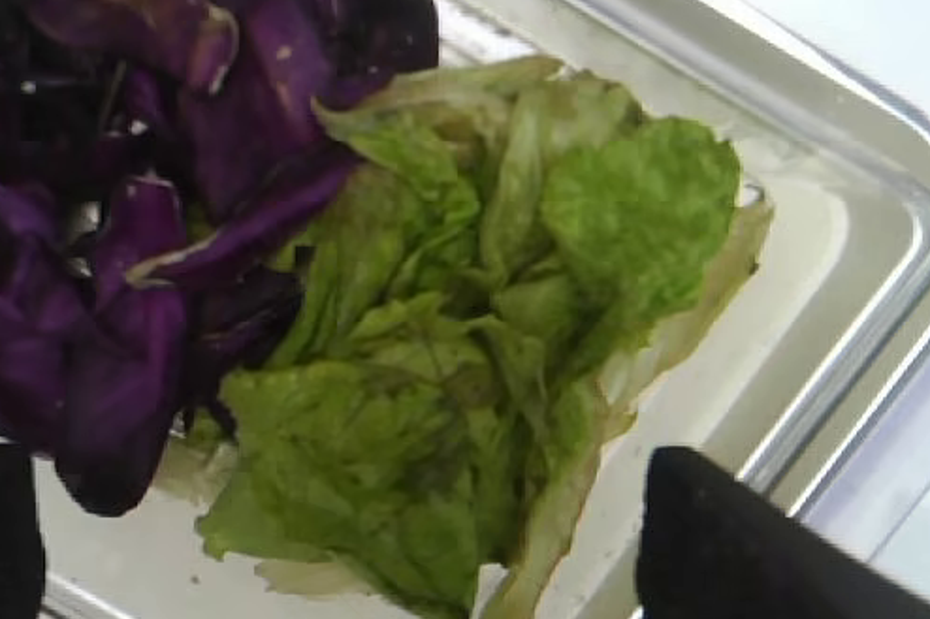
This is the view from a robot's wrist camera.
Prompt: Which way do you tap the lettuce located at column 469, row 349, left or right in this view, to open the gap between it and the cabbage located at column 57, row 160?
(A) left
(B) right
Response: (B) right

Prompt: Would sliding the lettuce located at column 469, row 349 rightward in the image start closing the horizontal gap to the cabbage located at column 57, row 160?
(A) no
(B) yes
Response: (A) no

